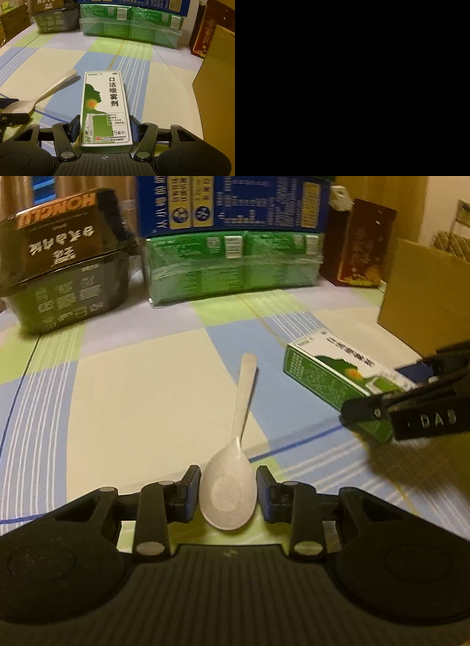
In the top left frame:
**Question:** The throat spray box seen at (105, 105): how wide? In m, please. Roughly is fine. Use a full sentence.
**Answer:** In reality, the throat spray box seen at (105, 105) is 0.05 meters wide.

**Question:** What's the distance from my viewpoint to the green wrapped pack seen at (131, 24)? In m, please. Roughly is fine. Use a full sentence.
**Answer:** Seen from the camera, the green wrapped pack seen at (131, 24) lies at a depth of 0.29 meters.

**Question:** Depth reading at the dark red box seen at (209, 30)? In m, please. Roughly is fine. Use a full sentence.
**Answer:** The picture puts the dark red box seen at (209, 30) at a depth of 0.21 meters.

**Question:** What's the range from the camera to the tablecloth seen at (64, 61)? In m, please. Roughly is fine. Use a full sentence.
**Answer:** The tablecloth seen at (64, 61) appears at a camera distance of 0.27 meters.

